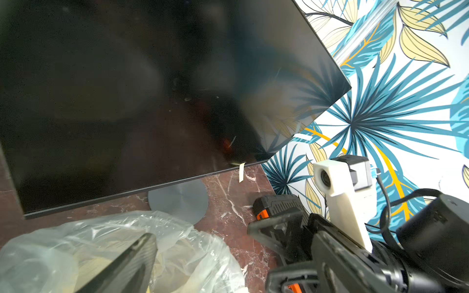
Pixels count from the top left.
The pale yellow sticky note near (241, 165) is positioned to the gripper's right.
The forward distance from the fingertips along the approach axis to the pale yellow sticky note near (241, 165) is 15.1 in.
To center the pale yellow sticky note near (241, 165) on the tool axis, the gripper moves 1.0 in right and 8.0 in down.
